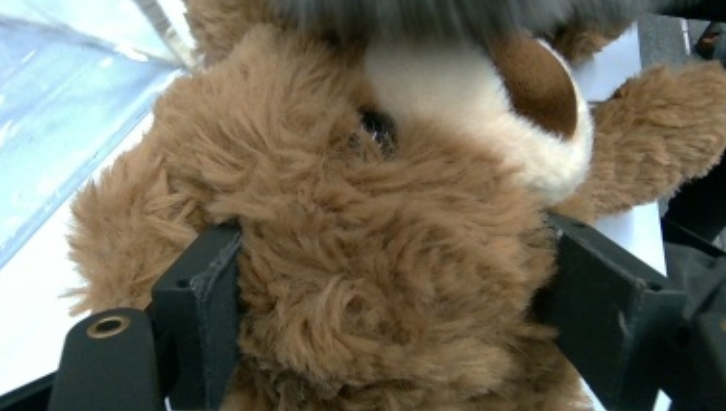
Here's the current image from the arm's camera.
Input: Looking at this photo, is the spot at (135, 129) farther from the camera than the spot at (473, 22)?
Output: yep
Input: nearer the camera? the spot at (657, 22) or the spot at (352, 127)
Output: the spot at (352, 127)
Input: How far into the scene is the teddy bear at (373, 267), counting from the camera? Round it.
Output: 3 inches
